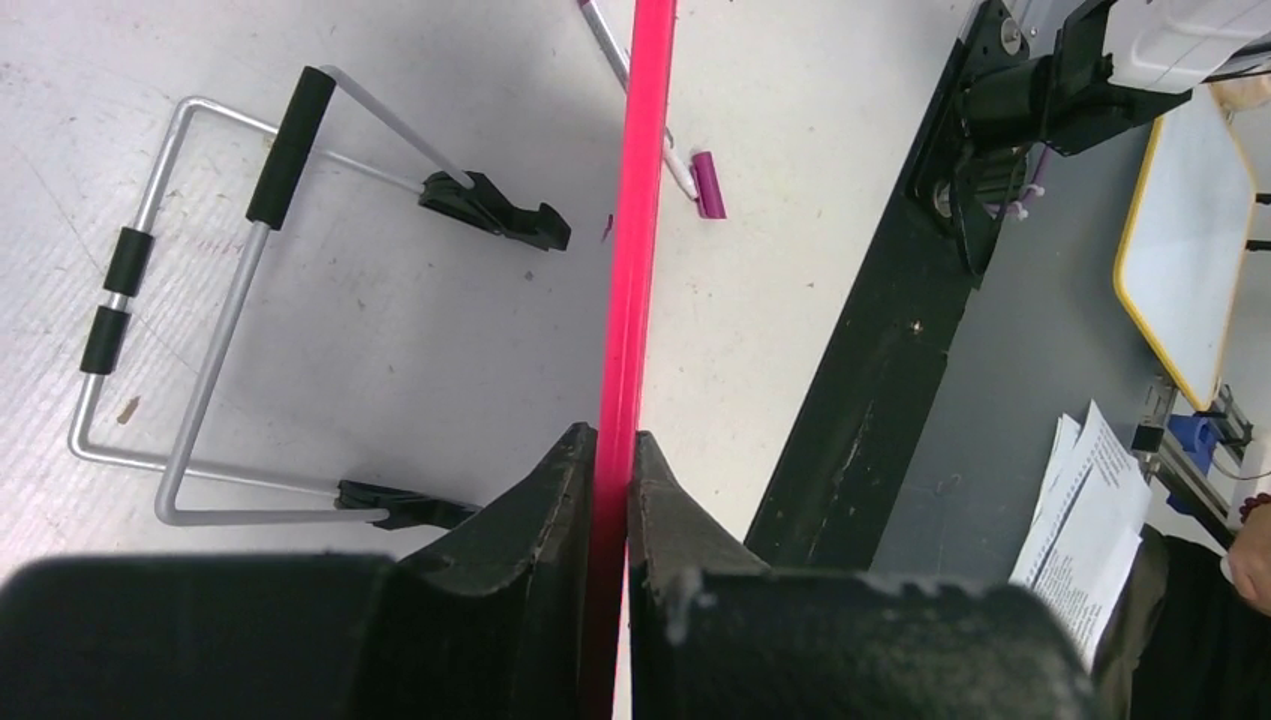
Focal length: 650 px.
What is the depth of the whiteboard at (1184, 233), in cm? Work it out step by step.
Real span: about 30.6 cm
Edge pixels: (1159, 358), (1213, 99)
Apparent span = sqrt((1213 - 1159)^2 + (358 - 99)^2) = 265 px
Depth = focal length * real span / apparent span = 650 * 30.6 / 265 = 75.1 cm
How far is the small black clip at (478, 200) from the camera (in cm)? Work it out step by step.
Real span: about 7.5 cm
Edge pixels: (427, 180), (569, 237)
Apparent span = sqrt((569 - 427)^2 + (237 - 180)^2) = 153 px
Depth = focal length * real span / apparent span = 650 * 7.5 / 153 = 31.9 cm
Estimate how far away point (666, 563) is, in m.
0.074
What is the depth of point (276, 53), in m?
0.280
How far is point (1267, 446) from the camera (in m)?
0.964
